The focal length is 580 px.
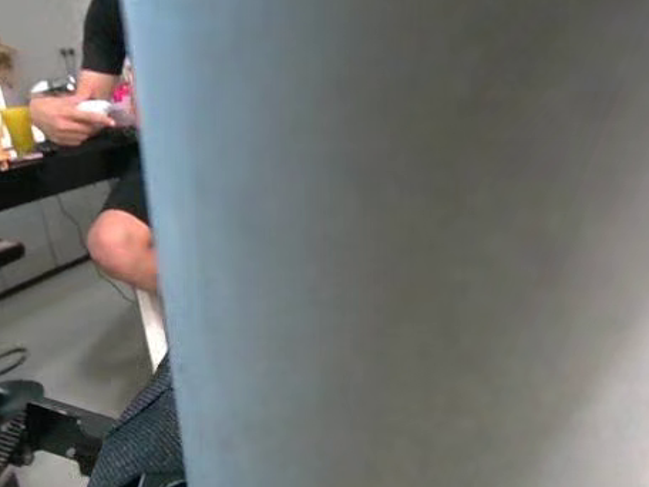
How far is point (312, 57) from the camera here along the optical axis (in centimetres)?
4.8

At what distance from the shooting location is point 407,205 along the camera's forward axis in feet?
0.16

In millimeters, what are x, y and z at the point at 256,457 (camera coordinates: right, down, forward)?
(-7, 23, 61)

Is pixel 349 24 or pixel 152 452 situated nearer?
pixel 349 24

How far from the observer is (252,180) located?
5.1 cm

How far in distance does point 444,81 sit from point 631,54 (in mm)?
15

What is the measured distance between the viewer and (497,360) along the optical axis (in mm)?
52

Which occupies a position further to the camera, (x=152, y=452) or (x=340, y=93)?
(x=152, y=452)

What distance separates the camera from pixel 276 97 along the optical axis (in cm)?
4.9

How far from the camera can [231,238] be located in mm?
55

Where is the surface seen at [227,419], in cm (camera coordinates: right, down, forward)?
(-1.1, 1.9, 6.2)

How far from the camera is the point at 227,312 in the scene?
0.191 feet

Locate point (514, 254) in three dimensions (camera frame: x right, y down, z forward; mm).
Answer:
(16, 1, 49)

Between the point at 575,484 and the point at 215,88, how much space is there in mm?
52

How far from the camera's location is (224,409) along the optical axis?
0.204 feet

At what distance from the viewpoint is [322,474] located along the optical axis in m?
0.06

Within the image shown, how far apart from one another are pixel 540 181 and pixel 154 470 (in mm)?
55

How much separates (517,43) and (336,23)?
15mm
